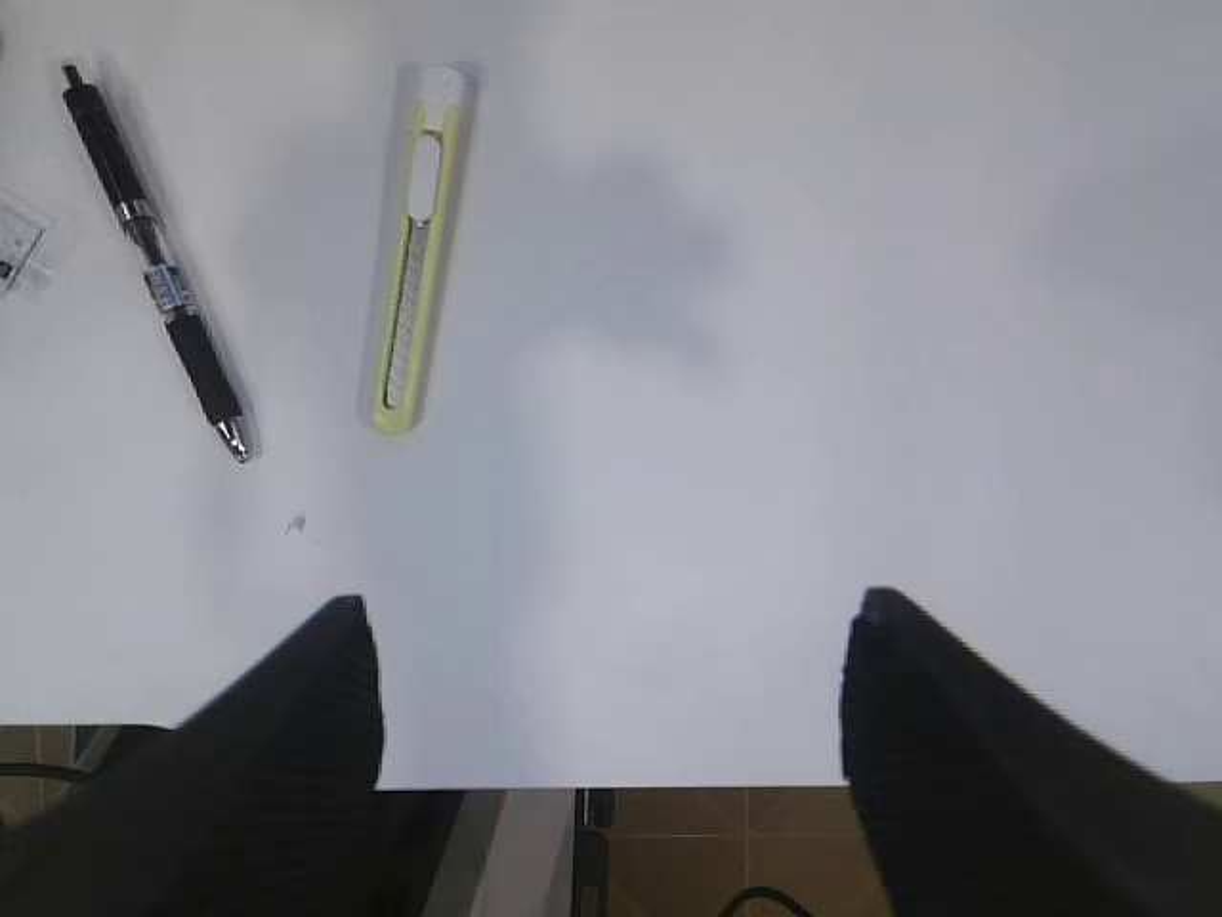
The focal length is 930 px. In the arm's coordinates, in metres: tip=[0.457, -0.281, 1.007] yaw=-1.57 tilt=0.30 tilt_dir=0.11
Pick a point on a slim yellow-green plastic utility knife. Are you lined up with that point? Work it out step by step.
Slim yellow-green plastic utility knife: pixel (405, 358)
Where the gripper would land: (613, 415)
Gap right in the picture ~ -0.073 m
Gap up in the picture ~ 0.020 m
Picture right, in the arm's axes = (cos(yaw), sin(yaw)) = (cos(-1.57), sin(-1.57)) = (0.001, -1.000)
Picture up, in the arm's axes = (-sin(yaw), cos(yaw)) = (1.000, 0.001)
Move = gap right * picture right + gap up * picture up = -0.073 * (0.001, -1.000) + 0.020 * (1.000, 0.001) = (0.020, 0.073) m
New position = tip + move = (0.457, -0.281) + (0.020, 0.073) = (0.477, -0.208) m
Distance to move = sqrt(0.020**2 + 0.073**2) = 0.076 m
Lined up (within 0.02 m)? 0.076 >= 0.02, so no
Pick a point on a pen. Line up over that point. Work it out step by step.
Pen: pixel (86, 106)
Where the gripper would land: (613, 415)
Gap right in the picture ~ -0.177 m
Gap up in the picture ~ 0.104 m
Picture right, in the arm's axes = (cos(yaw), sin(yaw)) = (cos(-1.57), sin(-1.57)) = (0.001, -1.000)
Picture up, in the arm's axes = (-sin(yaw), cos(yaw)) = (1.000, 0.001)
Move = gap right * picture right + gap up * picture up = -0.177 * (0.001, -1.000) + 0.104 * (1.000, 0.001) = (0.104, 0.177) m
New position = tip + move = (0.457, -0.281) + (0.104, 0.177) = (0.561, -0.104) m
Distance to move = sqrt(0.104**2 + 0.177**2) = 0.205 m
Lined up already (within 0.02 m)? 0.205 >= 0.02, so no
